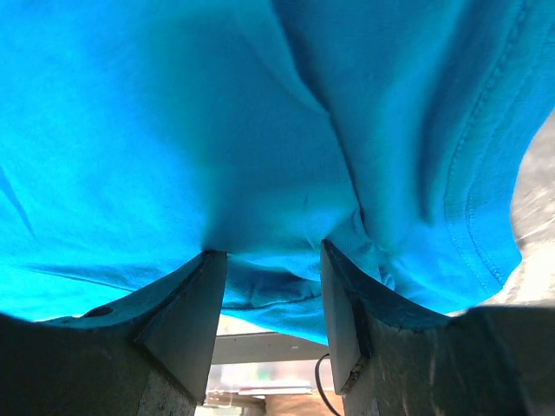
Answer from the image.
- How far laterally do the gripper fingers have to travel to be aligned with the blue cloth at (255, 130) in meters? Just the number. Count left as positive.
= 0.003
